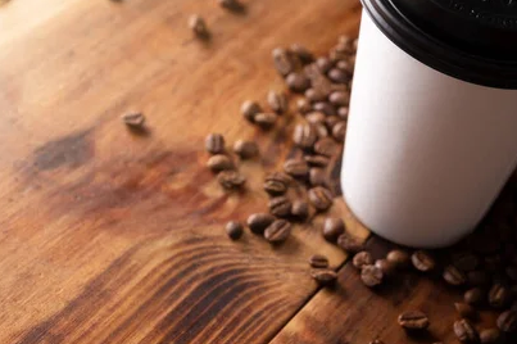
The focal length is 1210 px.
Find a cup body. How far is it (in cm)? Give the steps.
Pixel: (429, 144)
Endpoints: (352, 103), (503, 182)
Apparent span = √((503 - 352)² + (182 - 103)²) = 170 px
Actual span ≈ 6.5 cm
Distance from the camera = focal length × actual span / apparent span = 1210 × 6.5 / 170 = 46.3 cm
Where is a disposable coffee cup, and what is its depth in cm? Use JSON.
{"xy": [462, 57], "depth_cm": 40.3}
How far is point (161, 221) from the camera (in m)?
0.499
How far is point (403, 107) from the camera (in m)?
0.443
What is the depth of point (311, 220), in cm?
51.0
